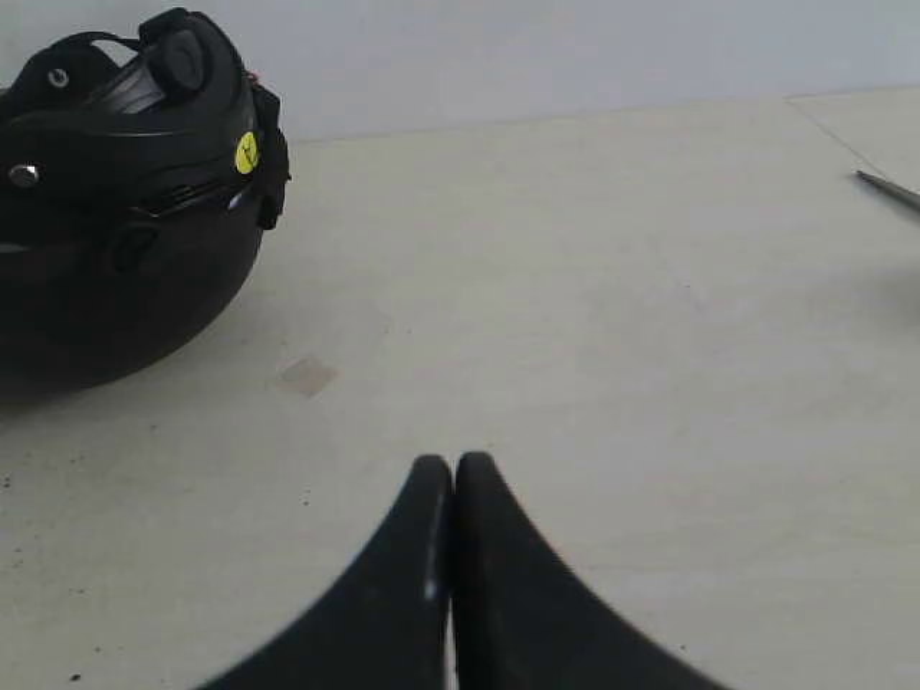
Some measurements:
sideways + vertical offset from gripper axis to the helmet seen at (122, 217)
left 13.7cm, then up 0.6cm
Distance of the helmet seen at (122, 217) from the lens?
29.7cm
